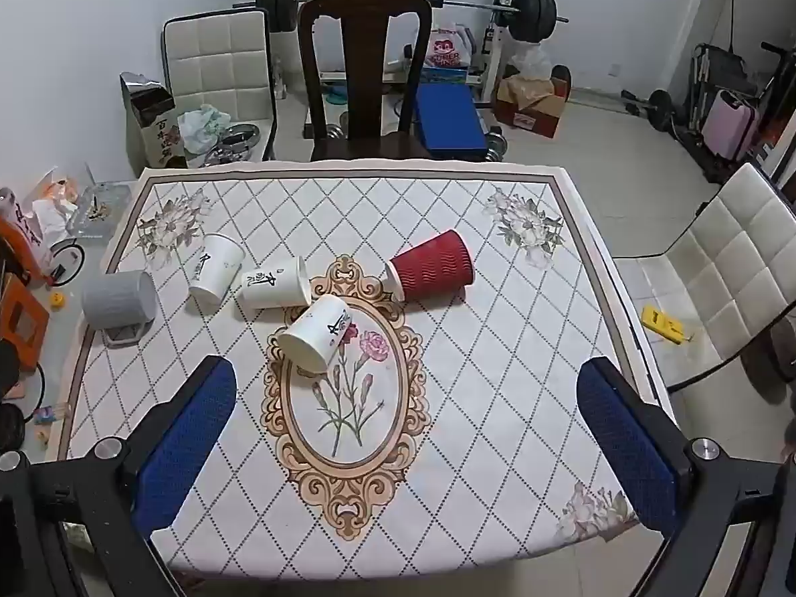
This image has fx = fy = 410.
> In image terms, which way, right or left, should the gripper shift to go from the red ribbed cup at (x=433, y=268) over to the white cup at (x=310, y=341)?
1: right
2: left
2
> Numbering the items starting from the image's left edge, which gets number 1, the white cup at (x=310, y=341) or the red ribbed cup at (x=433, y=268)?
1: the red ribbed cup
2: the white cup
2
